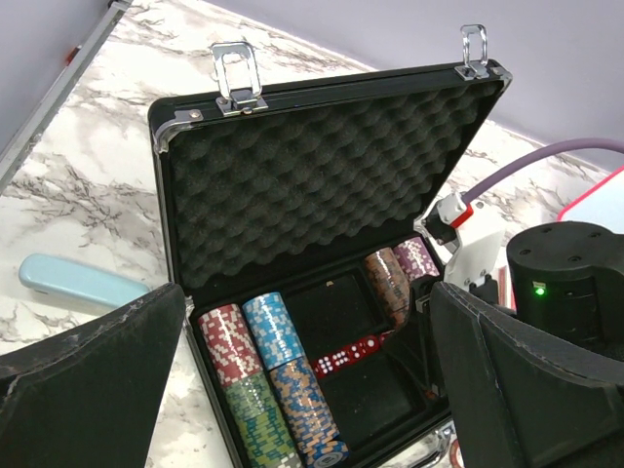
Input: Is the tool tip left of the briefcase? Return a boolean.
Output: False
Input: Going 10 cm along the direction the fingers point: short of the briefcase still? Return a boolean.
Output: True
